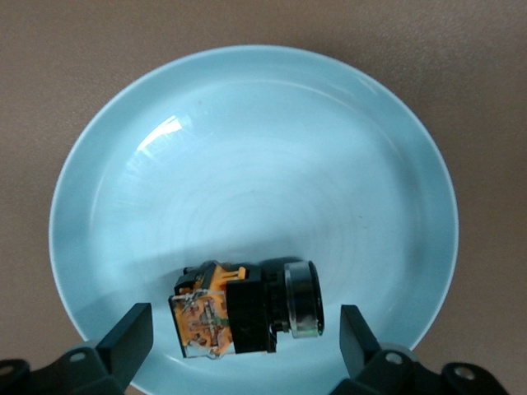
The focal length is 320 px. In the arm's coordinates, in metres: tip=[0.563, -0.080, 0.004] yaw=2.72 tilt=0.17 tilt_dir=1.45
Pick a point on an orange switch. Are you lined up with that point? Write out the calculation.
Orange switch: at (245, 308)
Where the gripper would land: (246, 321)
Gap right in the picture ≈ 0.001 m
Gap up in the picture ≈ 0.022 m
Picture right, in the arm's axes = (cos(yaw), sin(yaw)) = (cos(2.72), sin(2.72)) = (-0.912, 0.409)
Picture up, in the arm's axes = (-sin(yaw), cos(yaw)) = (-0.409, -0.912)
Move = gap right × picture right + gap up × picture up = 0.001 × (-0.912, 0.409) + 0.022 × (-0.409, -0.912) = (-0.010, -0.020) m
New position = tip + move = (0.563, -0.080) + (-0.010, -0.020) = (0.553, -0.100) m
Length of the move = √((-0.010)² + (-0.020)²) = 0.022 m
Lined up (within 0.02 m)? 0.022 ≥ 0.02, so no
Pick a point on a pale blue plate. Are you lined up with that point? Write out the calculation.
Pale blue plate: at (248, 148)
Where the gripper would land: (246, 321)
Gap right in the picture ≈ 0.004 m
Gap up in the picture ≈ 0.088 m
Picture right, in the arm's axes = (cos(yaw), sin(yaw)) = (cos(2.72), sin(2.72)) = (-0.912, 0.409)
Picture up, in the arm's axes = (-sin(yaw), cos(yaw)) = (-0.409, -0.912)
Move = gap right × picture right + gap up × picture up = 0.004 × (-0.912, 0.409) + 0.088 × (-0.409, -0.912) = (-0.040, -0.079) m
New position = tip + move = (0.563, -0.080) + (-0.040, -0.079) = (0.523, -0.159) m
Length of the move = √((-0.040)² + (-0.079)²) = 0.089 m
Lined up (within 0.02 m)? 0.089 ≥ 0.02, so no
